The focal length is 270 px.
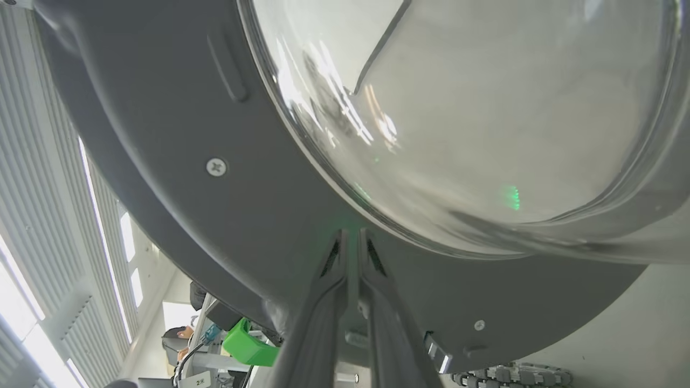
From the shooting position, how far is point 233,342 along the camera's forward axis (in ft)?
0.719
